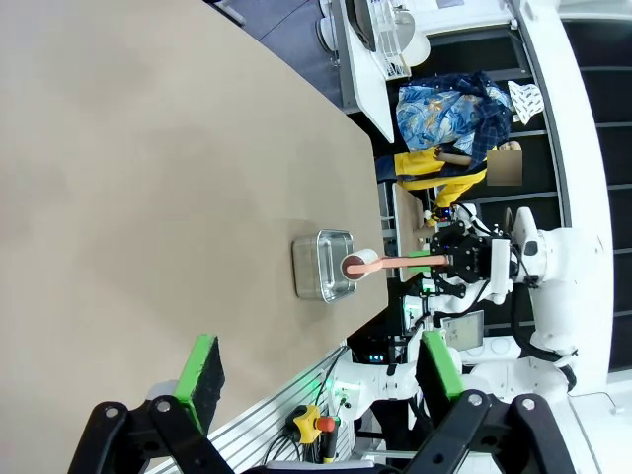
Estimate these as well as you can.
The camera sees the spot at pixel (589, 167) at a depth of 3.51 meters.
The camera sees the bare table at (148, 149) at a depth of 0.35 meters.
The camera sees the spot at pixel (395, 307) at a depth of 2.04 meters.
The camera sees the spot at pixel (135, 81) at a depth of 0.33 meters.
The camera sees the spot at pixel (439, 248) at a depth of 0.57 meters.
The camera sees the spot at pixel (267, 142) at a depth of 0.57 meters.
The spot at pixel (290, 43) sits 2.49 meters from the camera.
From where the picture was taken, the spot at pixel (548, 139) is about 3.92 meters away.
